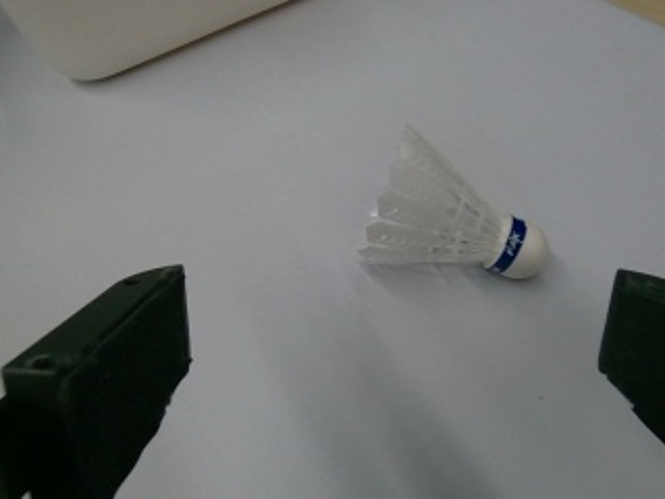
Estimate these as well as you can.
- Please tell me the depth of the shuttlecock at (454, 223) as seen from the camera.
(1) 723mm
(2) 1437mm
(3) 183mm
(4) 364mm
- 3
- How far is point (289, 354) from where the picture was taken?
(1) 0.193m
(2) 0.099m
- 1
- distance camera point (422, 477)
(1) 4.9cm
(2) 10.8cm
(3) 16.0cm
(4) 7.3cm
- 3
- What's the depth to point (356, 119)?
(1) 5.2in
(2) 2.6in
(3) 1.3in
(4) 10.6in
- 4
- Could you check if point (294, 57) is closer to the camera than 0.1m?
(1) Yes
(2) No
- 2
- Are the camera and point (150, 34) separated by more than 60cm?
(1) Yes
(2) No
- 2
